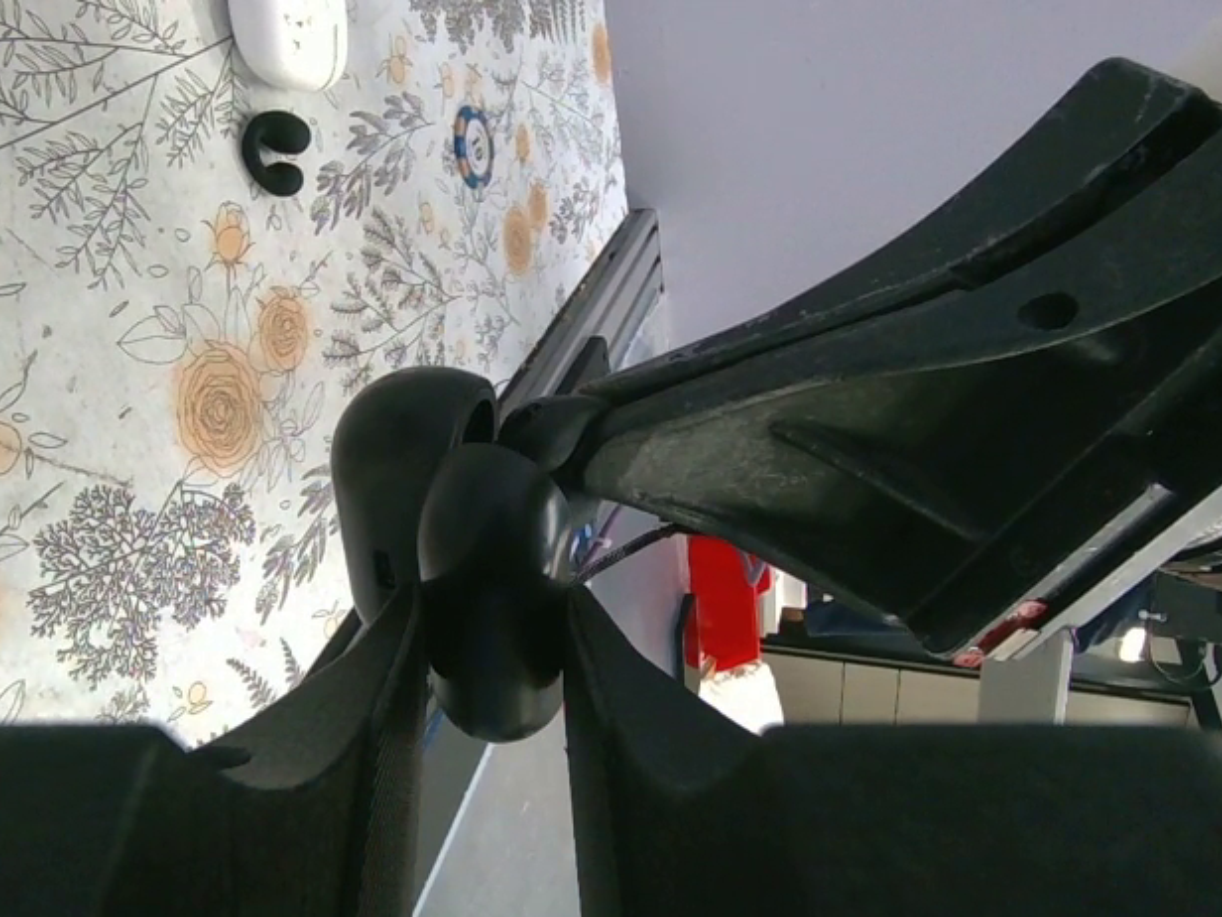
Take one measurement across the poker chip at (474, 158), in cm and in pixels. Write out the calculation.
Actual size ≈ 3.9 cm
Edges: (474, 108), (474, 187)
Size in pixels = 187 - 108 = 79 px
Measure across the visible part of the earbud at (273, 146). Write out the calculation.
Actual size ≈ 2.5 cm
Edges: (266, 189), (280, 111)
Size in pixels = sqrt((280 - 266)^2 + (189 - 111)^2) = 79 px
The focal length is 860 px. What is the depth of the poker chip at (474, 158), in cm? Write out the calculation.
Depth = focal length * actual size / size in pixels = 860 * 3.9 / 79 = 42.5 cm
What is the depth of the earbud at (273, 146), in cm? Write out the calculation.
Depth = focal length * actual size / size in pixels = 860 * 2.5 / 79 = 27.2 cm
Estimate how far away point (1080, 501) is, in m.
0.149
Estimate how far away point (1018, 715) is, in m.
1.025
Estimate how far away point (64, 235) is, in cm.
21.7
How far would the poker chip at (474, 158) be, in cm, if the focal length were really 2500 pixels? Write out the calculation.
Depth = focal length * actual size / size in pixels = 2500 * 3.9 / 79 = 123.4 cm
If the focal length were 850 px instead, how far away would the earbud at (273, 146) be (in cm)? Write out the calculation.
Depth = focal length * actual size / size in pixels = 850 * 2.5 / 79 = 26.9 cm
